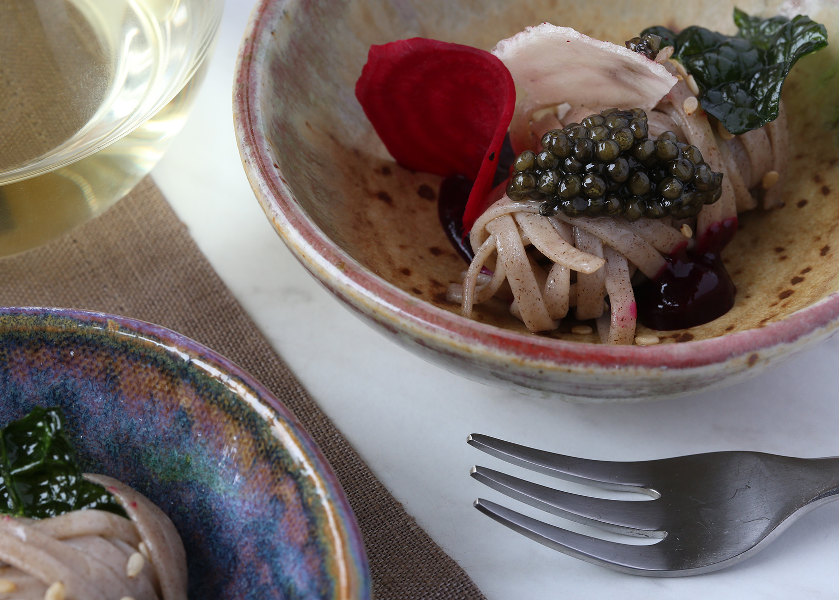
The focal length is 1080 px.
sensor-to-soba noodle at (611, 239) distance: 22.3 cm
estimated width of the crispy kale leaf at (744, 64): 3.0 cm
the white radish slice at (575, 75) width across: 2.7 cm
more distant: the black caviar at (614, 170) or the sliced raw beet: The sliced raw beet
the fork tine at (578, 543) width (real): 0.4 cm
